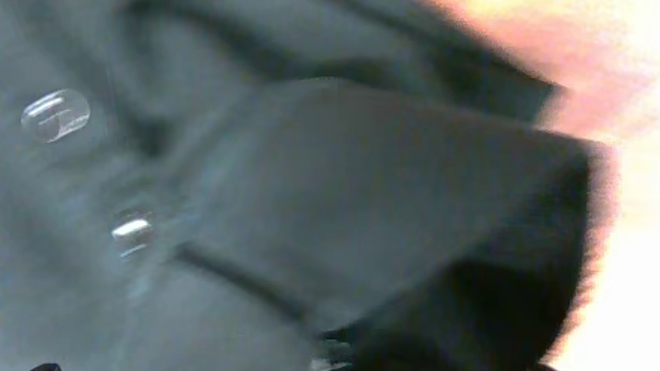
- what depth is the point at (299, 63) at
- approx. 17.6 centimetres
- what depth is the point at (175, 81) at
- approx. 17.7 centimetres
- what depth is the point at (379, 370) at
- approx. 18.1 centimetres
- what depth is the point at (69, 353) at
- approx. 19.6 centimetres
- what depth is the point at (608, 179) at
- approx. 18.7 centimetres
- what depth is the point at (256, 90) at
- approx. 17.6 centimetres
